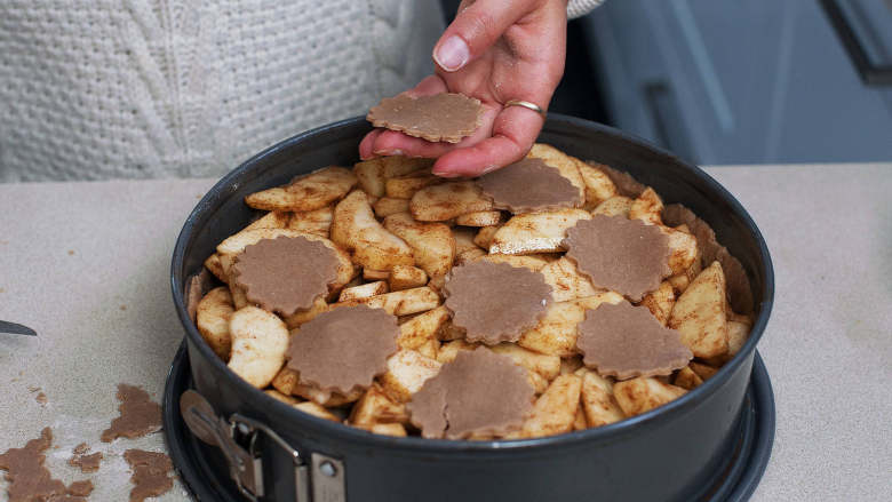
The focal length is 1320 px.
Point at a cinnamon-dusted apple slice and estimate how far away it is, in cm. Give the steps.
Position in the image: (305, 191)
Edge pixels: (248, 205), (356, 178)
Apparent span = sqrt((356 - 248)**2 + (205 - 178)**2) = 111 px
Actual span ~ 5.0 cm
Depth = focal length * actual span / apparent span = 1320 * 5.0 / 111 = 59.5 cm
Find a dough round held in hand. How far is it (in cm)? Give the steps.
Position in the image: (429, 116)
Edge pixels: (367, 114), (480, 117)
Apparent span = sqrt((480 - 367)**2 + (117 - 114)**2) = 113 px
Actual span ~ 5.1 cm
Depth = focal length * actual span / apparent span = 1320 * 5.1 / 113 = 59.6 cm
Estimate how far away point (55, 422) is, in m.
0.568
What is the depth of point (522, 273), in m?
0.552
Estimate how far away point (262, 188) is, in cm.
60.5
